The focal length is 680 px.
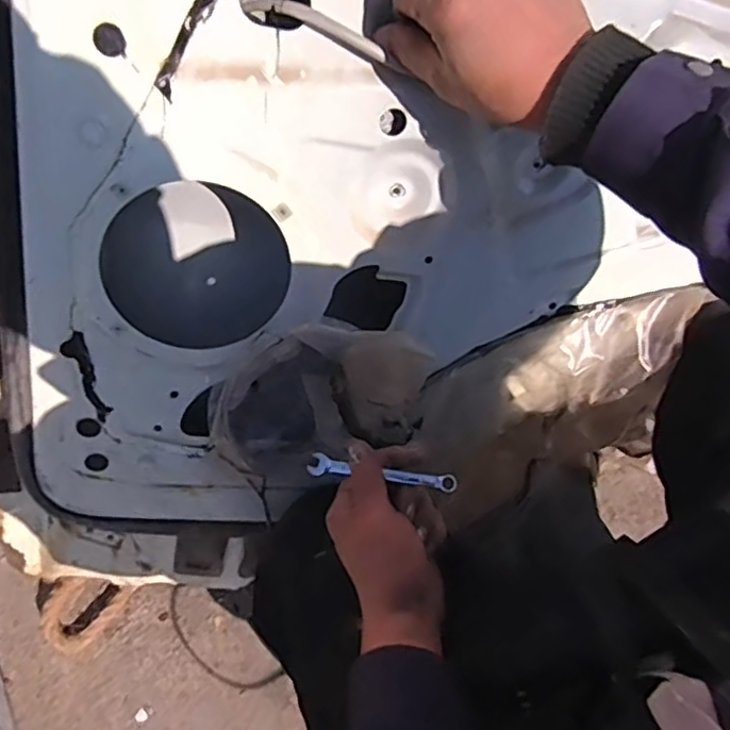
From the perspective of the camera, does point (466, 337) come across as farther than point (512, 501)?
No

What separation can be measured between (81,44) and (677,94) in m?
0.355

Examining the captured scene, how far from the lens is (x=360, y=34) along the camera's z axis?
1.484 ft

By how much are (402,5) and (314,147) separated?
11.4cm

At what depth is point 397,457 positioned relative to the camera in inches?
21.29

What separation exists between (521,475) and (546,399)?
0.222m

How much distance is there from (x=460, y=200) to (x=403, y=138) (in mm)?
73

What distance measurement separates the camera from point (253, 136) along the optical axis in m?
0.475

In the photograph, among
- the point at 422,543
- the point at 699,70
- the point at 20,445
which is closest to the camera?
the point at 699,70

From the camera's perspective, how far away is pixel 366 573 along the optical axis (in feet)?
1.632

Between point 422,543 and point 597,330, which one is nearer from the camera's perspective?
point 422,543

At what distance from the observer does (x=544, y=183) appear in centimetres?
55.8

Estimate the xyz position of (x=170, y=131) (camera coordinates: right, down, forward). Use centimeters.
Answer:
(-13.3, -16.0, 46.5)

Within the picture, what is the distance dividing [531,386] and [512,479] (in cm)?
24.0

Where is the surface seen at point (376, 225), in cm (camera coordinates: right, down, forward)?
(0.9, -11.2, 54.6)

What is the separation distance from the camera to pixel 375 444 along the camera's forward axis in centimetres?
62.5

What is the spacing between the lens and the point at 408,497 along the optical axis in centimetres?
53.5

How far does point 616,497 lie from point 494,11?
0.674 m

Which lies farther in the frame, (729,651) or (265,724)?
(265,724)

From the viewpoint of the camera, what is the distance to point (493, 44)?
0.391 metres

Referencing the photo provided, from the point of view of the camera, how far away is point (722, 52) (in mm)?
514

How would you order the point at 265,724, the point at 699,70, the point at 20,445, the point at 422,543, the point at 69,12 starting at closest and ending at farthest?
the point at 699,70
the point at 69,12
the point at 422,543
the point at 20,445
the point at 265,724

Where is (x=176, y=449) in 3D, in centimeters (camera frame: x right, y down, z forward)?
(-17.3, 7.7, 62.2)
